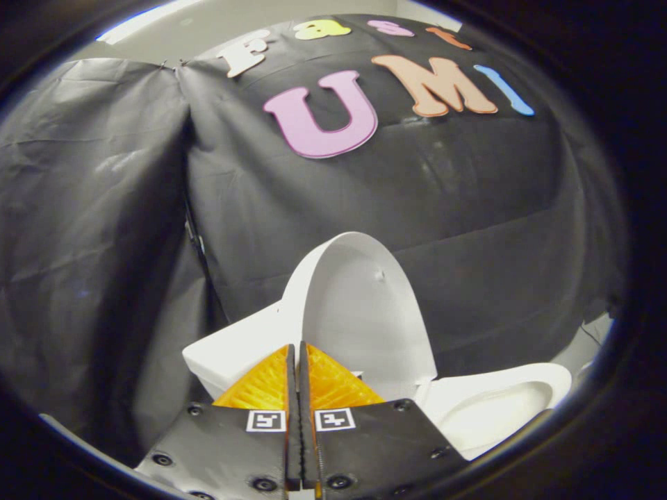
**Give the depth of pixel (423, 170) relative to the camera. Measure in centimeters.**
52.6 cm

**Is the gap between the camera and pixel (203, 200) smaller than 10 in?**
no

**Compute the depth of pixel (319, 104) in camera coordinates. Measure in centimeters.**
52.6 cm

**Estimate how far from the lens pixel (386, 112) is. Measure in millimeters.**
497 mm

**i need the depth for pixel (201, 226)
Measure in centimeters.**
61.4 cm

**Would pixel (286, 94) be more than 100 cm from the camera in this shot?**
no

